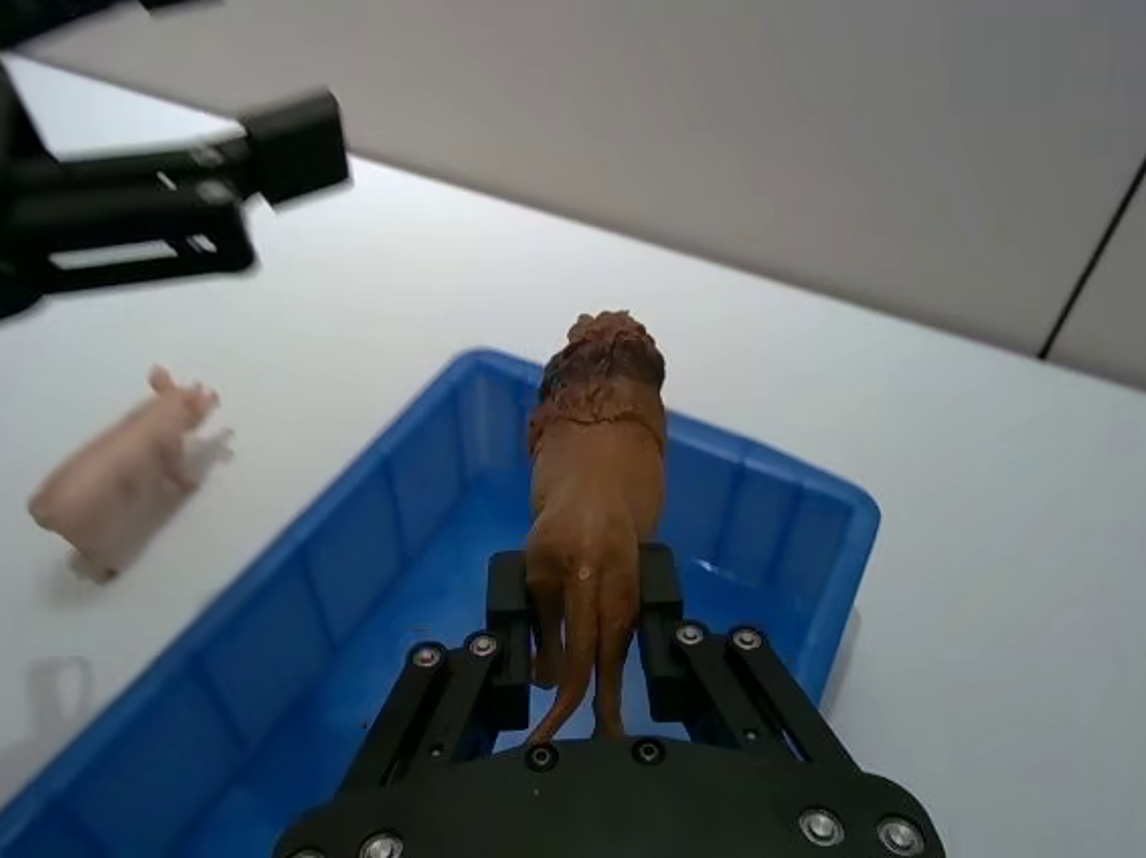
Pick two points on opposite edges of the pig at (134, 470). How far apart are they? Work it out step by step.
True size ≈ 8.7 cm
Edge pixels: (67, 541), (212, 390)
Size in the image = √((212 - 67)² + (541 - 390)²) = 209 px
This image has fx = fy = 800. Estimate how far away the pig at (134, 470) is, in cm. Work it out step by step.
Distance from the camera = focal length · true size / size in the image = 800 · 8.7 / 209 = 33.3 cm
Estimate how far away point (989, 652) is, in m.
0.326
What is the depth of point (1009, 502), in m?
0.386
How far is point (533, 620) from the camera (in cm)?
16.2
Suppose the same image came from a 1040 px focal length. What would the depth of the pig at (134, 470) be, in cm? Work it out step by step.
Distance from the camera = focal length · true size / size in the image = 1040 · 8.7 / 209 = 43.3 cm
